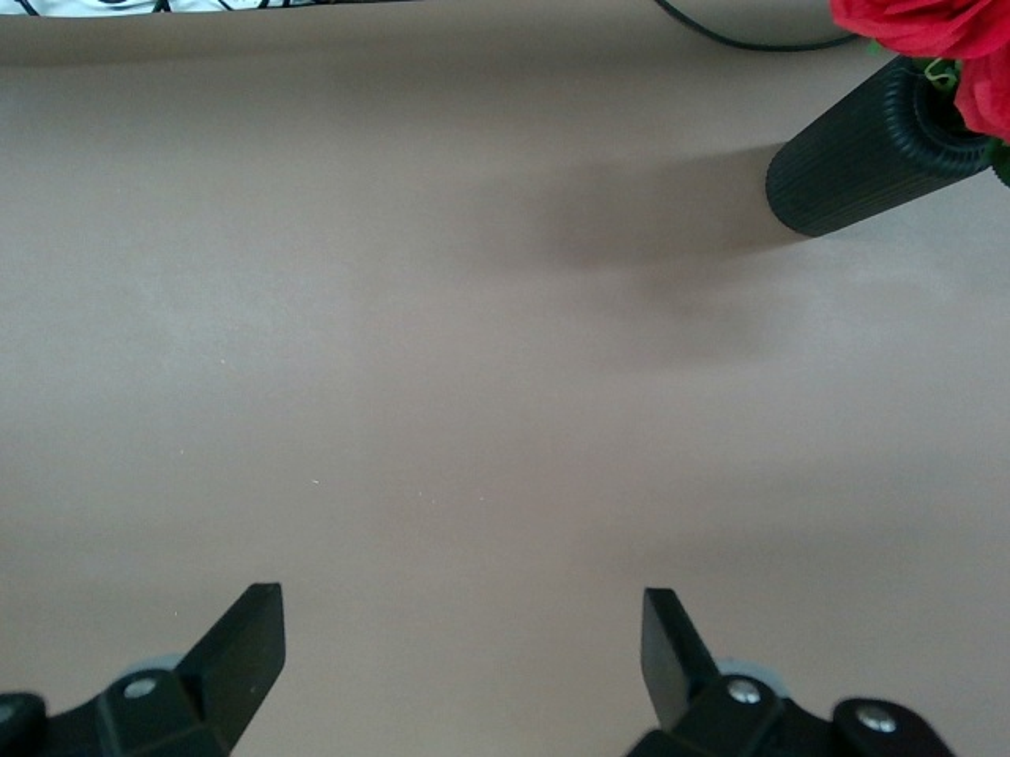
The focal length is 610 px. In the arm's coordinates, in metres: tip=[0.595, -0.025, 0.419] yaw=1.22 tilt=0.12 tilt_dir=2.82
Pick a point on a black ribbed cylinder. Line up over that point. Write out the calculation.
Black ribbed cylinder: at (875, 153)
Spot straight below the gripper: (495, 445)
Error right in the picture: about 0.267 m
Error up in the picture: about 0.216 m
Picture right, in the arm's axes = (cos(yaw), sin(yaw)) = (cos(1.22), sin(1.22)) = (0.344, 0.939)
Picture up, in the arm's axes = (-sin(yaw), cos(yaw)) = (-0.939, 0.344)
Move = error right * picture right + error up * picture up = 0.267 * (0.344, 0.939) + 0.216 * (-0.939, 0.344) = (-0.111, 0.325) m
Goal = tip + move = (0.595, -0.025) + (-0.111, 0.325) = (0.484, 0.300) m
Distance to move = sqrt((-0.111)^2 + 0.325^2) = 0.343 m
Lined up before moving (within 0.02 m)? 0.343 >= 0.02, so no
